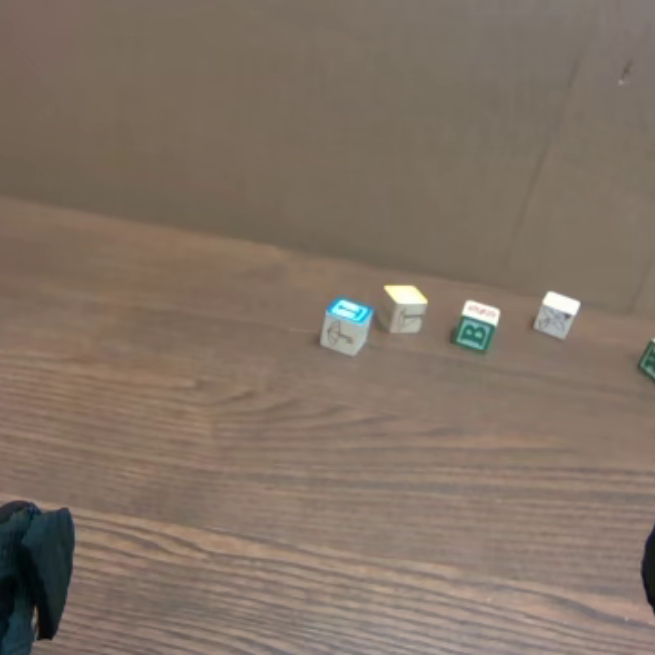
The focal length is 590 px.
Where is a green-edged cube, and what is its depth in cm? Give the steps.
Location: (481, 315)
Endpoints: (469, 348), (483, 305)
Span in pixels = sqrt((483 - 469)**2 + (348 - 305)**2) = 45 px
Physical span ~ 3.9 cm
Distance = focal length * physical span / span in pixels = 590 * 3.9 / 45 = 51.1 cm
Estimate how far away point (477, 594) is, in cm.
29.4
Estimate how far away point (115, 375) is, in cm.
39.4
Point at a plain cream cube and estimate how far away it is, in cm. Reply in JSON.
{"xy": [561, 308], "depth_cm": 54.2}
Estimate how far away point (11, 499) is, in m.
0.293
